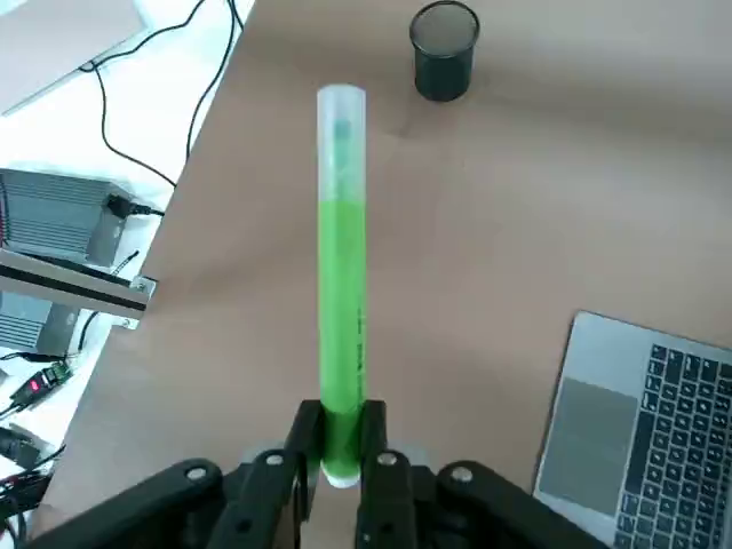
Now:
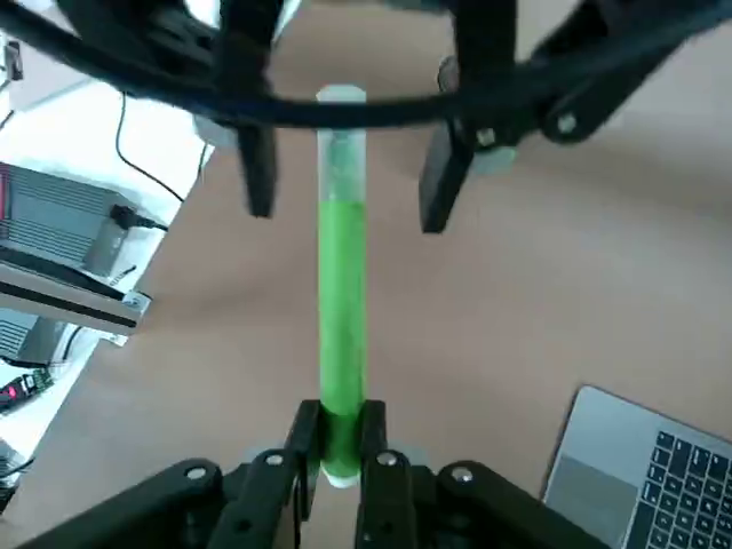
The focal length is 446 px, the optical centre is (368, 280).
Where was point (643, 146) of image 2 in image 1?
[614, 81]
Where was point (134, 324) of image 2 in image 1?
[143, 307]
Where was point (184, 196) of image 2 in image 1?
[176, 180]
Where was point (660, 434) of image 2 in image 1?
[654, 347]
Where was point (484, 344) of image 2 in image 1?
[481, 285]
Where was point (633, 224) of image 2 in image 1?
[611, 156]
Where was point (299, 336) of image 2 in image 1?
[304, 300]
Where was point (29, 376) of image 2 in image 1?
[48, 370]
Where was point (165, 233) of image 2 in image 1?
[162, 219]
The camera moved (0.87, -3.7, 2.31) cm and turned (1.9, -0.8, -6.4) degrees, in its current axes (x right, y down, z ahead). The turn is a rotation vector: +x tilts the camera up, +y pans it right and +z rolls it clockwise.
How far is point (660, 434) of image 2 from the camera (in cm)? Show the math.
Match in image 1: (654, 347)
Lens distortion: small
Without the rotation = (654, 347) rotated by (-1.9, 0.8, 6.4) degrees = (655, 395)
Disparity in y = 395 - 434 = -39 px
Pixels from centre = 395 - 280 = 115 px
Depth = (focal length * move down - pixels from centre * move ahead) / disparity = (446 * (-3.7) - 115 * 2.31) / (-39) = (-1650.2 - 265.65) / (-39) = -1915.85 / (-39) = 49.1 cm
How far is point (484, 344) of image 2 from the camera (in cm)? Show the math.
Match in image 1: (481, 285)
Lens distortion: small
Without the rotation = (481, 285) rotated by (-1.9, 0.8, 6.4) degrees = (486, 313)
Disparity in y = 313 - 344 = -31 px
Pixels from centre = 313 - 280 = 33 px
Depth = (focal length * move down - pixels from centre * move ahead) / disparity = (446 * (-3.7) - 33 * 2.31) / (-31) = (-1650.2 - 76.23) / (-31) = -1726.43 / (-31) = 55.7 cm
